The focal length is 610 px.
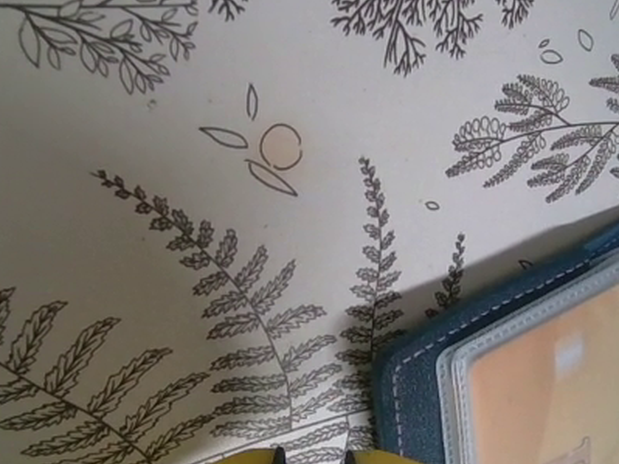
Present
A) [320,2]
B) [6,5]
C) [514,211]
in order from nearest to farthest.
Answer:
[6,5], [320,2], [514,211]

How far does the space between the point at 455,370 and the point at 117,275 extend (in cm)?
6.0

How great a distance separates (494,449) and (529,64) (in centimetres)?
7.5

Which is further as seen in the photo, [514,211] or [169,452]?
[514,211]

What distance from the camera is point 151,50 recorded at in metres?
0.083

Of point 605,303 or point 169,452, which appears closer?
point 169,452

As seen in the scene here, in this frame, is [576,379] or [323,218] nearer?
[323,218]

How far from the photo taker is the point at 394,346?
111 millimetres

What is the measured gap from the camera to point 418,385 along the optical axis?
105mm

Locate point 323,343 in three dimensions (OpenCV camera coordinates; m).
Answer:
(0.002, 0.020, 0.108)

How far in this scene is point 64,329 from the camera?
0.279 feet

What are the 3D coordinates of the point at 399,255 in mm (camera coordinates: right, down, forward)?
(17, 4, 112)

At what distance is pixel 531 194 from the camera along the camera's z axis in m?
0.126

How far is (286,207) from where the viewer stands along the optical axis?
0.099m

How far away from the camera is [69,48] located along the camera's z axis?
7.8 cm

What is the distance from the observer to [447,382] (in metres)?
0.106

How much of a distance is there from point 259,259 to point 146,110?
0.096 ft

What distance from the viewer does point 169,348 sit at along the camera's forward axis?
3.68 inches

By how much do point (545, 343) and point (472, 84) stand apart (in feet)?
0.171

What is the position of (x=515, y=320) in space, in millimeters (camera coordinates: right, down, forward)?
(38, 17, 112)

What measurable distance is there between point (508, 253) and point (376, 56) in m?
0.052

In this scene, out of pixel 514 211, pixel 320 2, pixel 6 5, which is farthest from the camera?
pixel 514 211

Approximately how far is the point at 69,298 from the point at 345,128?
0.051 meters
